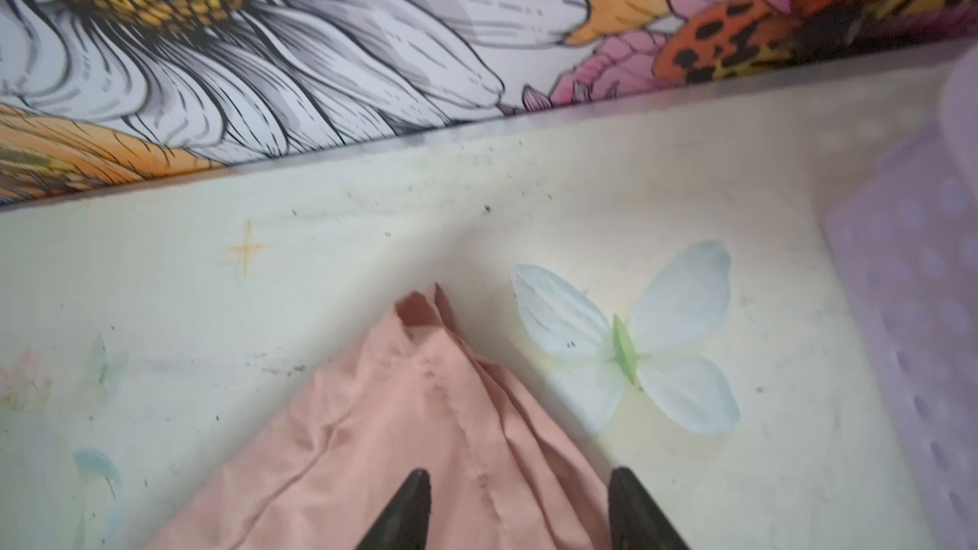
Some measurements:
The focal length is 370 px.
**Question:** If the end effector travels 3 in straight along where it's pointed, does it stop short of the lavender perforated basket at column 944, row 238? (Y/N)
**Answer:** N.

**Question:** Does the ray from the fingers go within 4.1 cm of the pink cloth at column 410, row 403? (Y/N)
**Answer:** N.

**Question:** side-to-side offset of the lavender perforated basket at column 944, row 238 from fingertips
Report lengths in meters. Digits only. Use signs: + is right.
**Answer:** +0.121

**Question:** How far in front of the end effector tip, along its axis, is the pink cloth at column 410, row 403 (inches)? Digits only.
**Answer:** 2.8

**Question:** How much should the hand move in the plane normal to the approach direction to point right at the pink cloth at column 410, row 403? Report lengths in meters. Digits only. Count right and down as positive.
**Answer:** (-0.050, +0.042)

